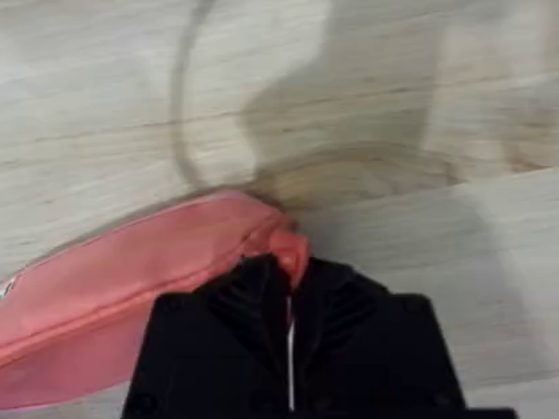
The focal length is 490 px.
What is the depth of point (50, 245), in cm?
29.8
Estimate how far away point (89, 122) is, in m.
0.274
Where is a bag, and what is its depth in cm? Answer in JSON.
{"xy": [95, 321], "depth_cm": 22.5}
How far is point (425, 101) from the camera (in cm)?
26.3
